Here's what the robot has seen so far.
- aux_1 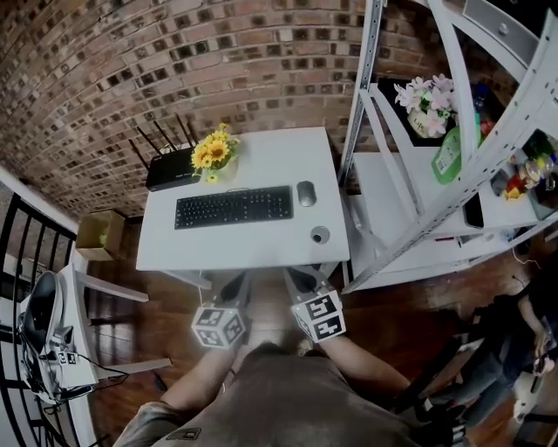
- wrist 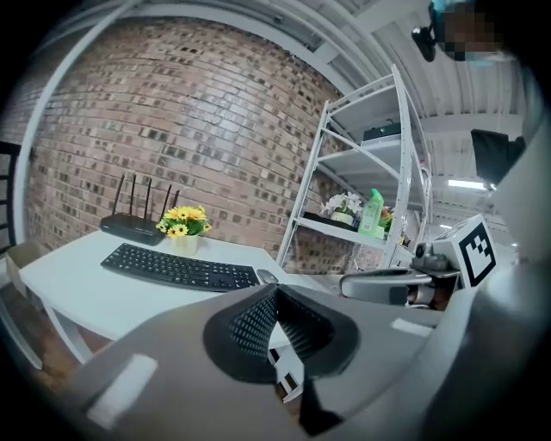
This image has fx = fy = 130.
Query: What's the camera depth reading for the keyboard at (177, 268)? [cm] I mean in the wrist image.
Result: 29.0
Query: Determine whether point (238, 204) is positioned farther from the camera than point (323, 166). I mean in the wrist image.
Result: no
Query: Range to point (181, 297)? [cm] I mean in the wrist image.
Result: 23.2
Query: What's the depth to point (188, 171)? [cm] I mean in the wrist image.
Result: 57.0
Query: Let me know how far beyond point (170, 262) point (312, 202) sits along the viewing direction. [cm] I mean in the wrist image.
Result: 62.7
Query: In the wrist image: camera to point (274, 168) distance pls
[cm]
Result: 76.1
